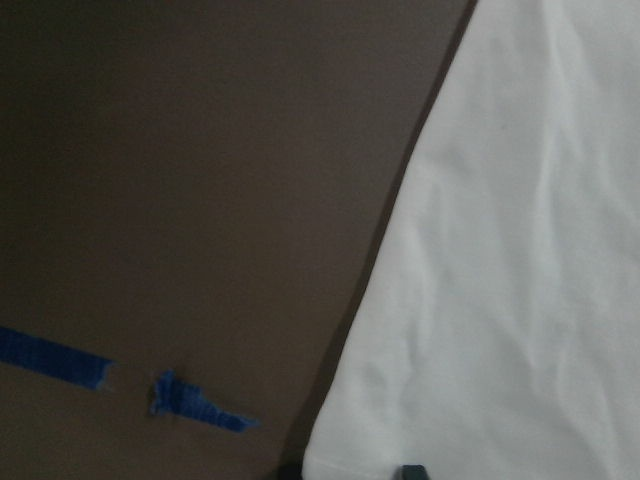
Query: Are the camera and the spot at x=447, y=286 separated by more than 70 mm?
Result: yep
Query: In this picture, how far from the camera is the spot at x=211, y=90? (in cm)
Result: Roughly 14.6 cm from the viewpoint.
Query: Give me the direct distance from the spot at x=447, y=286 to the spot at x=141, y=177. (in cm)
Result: Around 10.5 cm, point to point.
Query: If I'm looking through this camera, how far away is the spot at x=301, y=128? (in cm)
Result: It's 15.1 cm away.
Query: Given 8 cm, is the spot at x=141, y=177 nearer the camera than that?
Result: nope
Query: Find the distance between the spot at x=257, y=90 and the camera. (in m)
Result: It's 0.149 m away.
